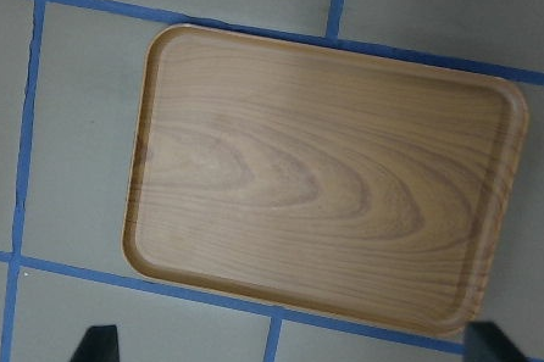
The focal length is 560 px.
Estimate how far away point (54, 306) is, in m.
0.517
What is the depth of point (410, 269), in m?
0.478
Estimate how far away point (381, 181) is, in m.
0.467
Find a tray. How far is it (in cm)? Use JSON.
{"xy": [311, 178], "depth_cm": 47.2}
